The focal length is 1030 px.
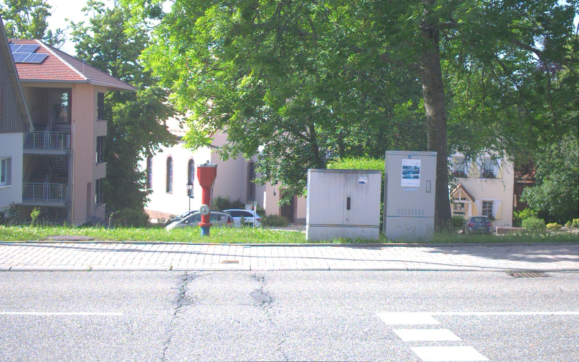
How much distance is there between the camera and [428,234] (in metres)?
16.0

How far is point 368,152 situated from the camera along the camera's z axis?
2808 centimetres

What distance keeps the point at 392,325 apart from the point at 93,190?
57941 mm

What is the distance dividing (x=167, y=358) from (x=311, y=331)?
1.59m

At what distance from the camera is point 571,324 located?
9490 mm

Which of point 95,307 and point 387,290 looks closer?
point 95,307

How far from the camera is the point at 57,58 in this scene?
65985mm

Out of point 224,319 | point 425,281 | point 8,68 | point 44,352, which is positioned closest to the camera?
point 44,352

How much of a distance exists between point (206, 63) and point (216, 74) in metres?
1.39

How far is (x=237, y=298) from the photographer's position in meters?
10.9

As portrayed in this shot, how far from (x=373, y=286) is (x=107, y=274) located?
3365 mm

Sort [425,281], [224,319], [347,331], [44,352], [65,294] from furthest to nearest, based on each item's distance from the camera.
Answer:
[425,281] > [65,294] > [224,319] > [347,331] > [44,352]

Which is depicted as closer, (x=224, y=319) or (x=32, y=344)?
(x=32, y=344)

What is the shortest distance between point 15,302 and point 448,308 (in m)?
4.37

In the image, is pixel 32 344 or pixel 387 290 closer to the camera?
pixel 32 344

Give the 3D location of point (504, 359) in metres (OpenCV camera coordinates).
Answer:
(1.66, 1.38, 7.89)

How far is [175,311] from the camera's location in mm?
9961

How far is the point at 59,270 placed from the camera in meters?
13.1

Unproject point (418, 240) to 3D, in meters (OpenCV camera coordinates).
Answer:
(2.02, 0.96, 15.91)

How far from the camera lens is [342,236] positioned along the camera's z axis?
15.9m

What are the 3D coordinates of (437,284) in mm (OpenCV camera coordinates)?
(1767, 1251, 12162)

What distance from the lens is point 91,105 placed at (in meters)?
64.3

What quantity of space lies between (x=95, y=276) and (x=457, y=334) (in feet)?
17.4
